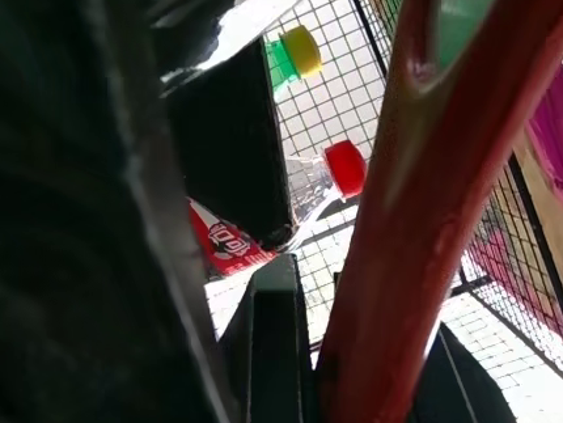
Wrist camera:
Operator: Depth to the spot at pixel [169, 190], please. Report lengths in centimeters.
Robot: Estimated at 3.4 centimeters.
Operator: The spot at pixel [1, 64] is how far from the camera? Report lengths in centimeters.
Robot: 2.9 centimeters from the camera.
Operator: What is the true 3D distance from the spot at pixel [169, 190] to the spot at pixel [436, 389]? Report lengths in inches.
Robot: About 1.9 inches.
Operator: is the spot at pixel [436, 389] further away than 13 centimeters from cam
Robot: no
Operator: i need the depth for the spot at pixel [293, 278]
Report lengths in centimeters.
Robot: Roughly 9.4 centimeters.
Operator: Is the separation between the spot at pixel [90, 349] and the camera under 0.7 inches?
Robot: no
